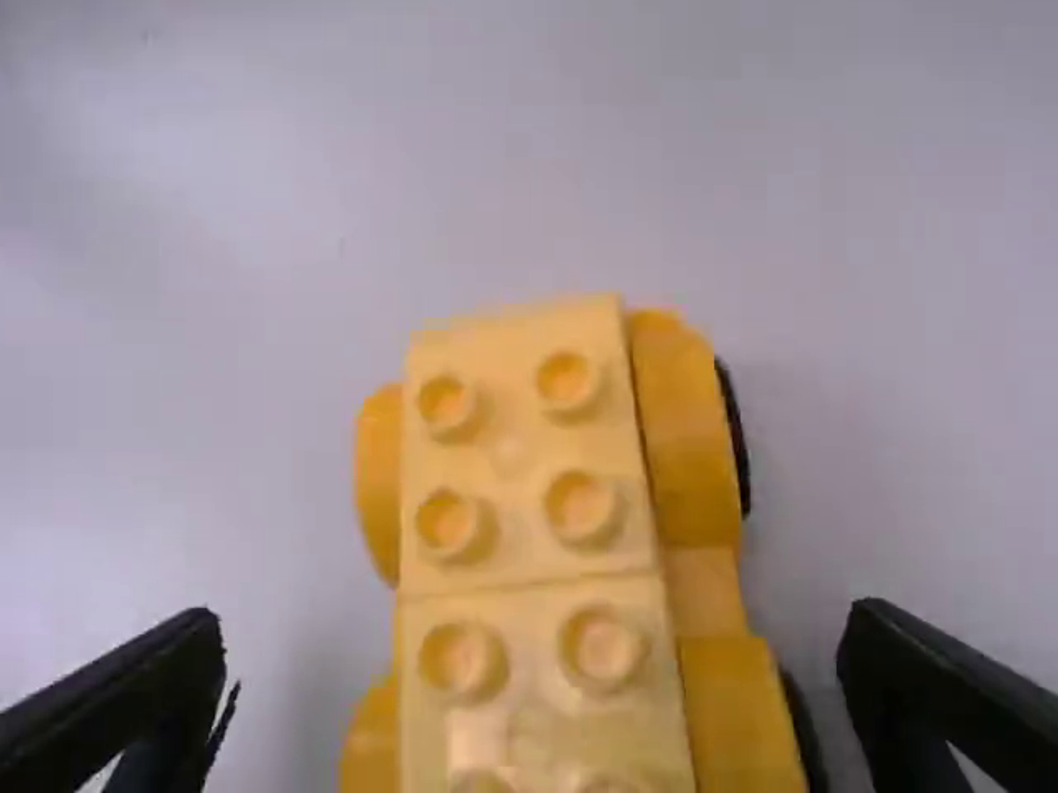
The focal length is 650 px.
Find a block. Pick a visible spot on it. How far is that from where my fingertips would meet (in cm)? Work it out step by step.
Where the fingertips would meet: at (535, 641), depth ≈ 9.5 cm
Block: at (523, 471), depth ≈ 8.3 cm
Forward = object depth - fingertip depth = 8.3 - 9.5 = -1.2 cm
Right of the fingertips ≈ -0.2 cm
Down from the fingertips ≈ -2.6 cm
Straight-line distance = sqrt(forward^2 + right^2 + down^2) = sqrt((-1.2)^2 + (-0.2)^2 + (-2.6)^2) = 2.9 cm
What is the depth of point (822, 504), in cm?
11.1
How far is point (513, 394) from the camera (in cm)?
8.8
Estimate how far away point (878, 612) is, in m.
0.086
